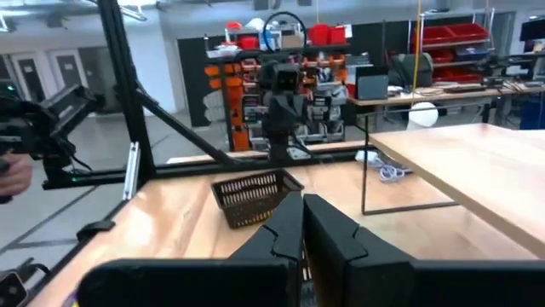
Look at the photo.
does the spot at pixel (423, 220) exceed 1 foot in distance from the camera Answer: yes
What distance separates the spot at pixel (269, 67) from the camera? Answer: about 1.9 feet
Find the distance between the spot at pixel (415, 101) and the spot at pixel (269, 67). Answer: about 6.2 feet
